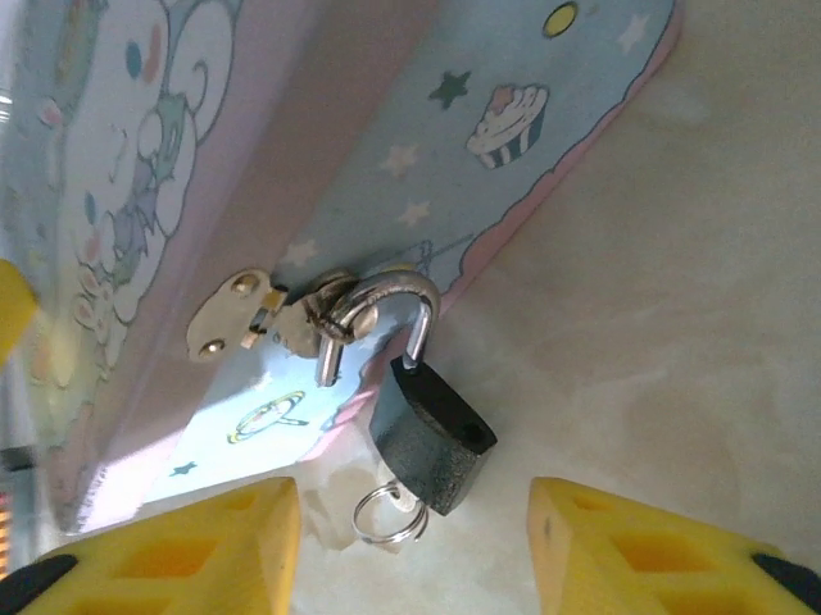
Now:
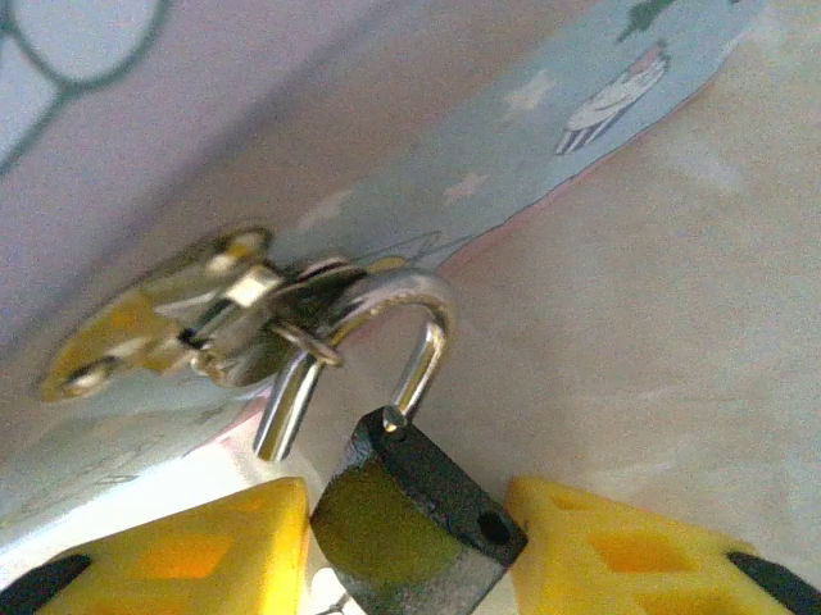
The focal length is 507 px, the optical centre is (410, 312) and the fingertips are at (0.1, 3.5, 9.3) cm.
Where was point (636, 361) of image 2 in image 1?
[631, 287]
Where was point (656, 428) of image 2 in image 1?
[650, 342]
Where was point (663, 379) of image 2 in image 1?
[654, 299]
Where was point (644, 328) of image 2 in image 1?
[636, 259]
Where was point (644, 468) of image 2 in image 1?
[642, 378]
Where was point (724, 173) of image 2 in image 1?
[703, 109]
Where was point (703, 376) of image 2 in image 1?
[688, 291]
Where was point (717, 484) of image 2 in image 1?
[707, 388]
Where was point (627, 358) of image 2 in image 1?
[623, 285]
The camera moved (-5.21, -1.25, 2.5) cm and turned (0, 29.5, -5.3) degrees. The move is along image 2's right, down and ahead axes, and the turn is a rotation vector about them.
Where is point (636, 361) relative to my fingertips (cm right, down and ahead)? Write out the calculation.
Same point in image 1: (631, 287)
Lens distortion: small
With the camera's turn undone = (631, 287) rotated by (0, -29.5, 5.3) degrees = (359, 296)
Shift in x = 359 - 636 = -277 px
Pixels from centre = 359 - 410 = -51 px
Depth = (focal length · move right - pixels from centre · move ahead) / shift = (507 · (-5.21) - (-51) · 2.5) / (-277) = (-2641.47 - (-127.5)) / (-277) = -2513.97 / (-277) = 9.1 cm
Right of the camera = (x - centre x) · depth / focal length = (636 - 410) · 9.1 / 507 = 4.1 cm
Down from the camera = (y - centre y) · depth / focal length = (361 - 312) · 9.1 / 507 = 0.9 cm
Offset = (right, down, depth) - fingertips = (4.1, 0.9, 9.1) - (0.1, 3.5, 9.3) = (4.0, -2.6, -0.2) cm
Between the fingers? no
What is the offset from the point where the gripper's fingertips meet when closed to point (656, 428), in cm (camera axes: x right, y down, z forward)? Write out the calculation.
Same point in image 1: (650, 342)
Lens distortion: small
With the camera's turn undone = (650, 342) rotated by (0, -29.5, 5.3) degrees = (370, 348)
Shift in x = 370 - 656 = -286 px
Pixels from centre = 370 - 410 = -40 px
Depth = (focal length · move right - pixels from centre · move ahead) / shift = (507 · (-5.21) - (-40) · 2.5) / (-286) = (-2641.47 - (-100)) / (-286) = -2541.47 / (-286) = 8.9 cm
Right of the camera = (x - centre x) · depth / focal length = (656 - 410) · 8.9 / 507 = 4.3 cm
Down from the camera = (y - centre y) · depth / focal length = (428 - 312) · 8.9 / 507 = 2.0 cm
Offset = (right, down, depth) - fingertips = (4.3, 2.0, 8.9) - (0.1, 3.5, 9.3) = (4.2, -1.5, -0.4) cm
Between the fingers? maybe
